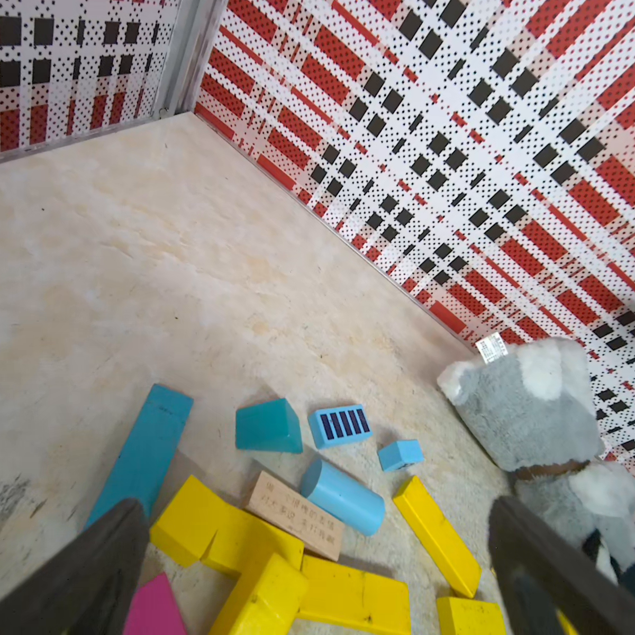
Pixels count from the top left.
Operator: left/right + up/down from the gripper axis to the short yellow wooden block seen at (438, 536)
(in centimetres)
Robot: Move the gripper 10.6cm right and 21.0cm down.
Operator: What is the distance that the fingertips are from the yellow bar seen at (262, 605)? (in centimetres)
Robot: The gap is 13.3cm.
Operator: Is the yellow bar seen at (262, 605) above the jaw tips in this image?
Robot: No.
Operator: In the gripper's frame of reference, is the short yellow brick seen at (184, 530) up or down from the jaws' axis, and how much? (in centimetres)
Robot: It's 9.8cm down in the gripper's frame.
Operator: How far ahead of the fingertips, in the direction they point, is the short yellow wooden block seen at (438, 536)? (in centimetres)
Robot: 13.0cm.
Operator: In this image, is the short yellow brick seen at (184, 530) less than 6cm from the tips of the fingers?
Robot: No
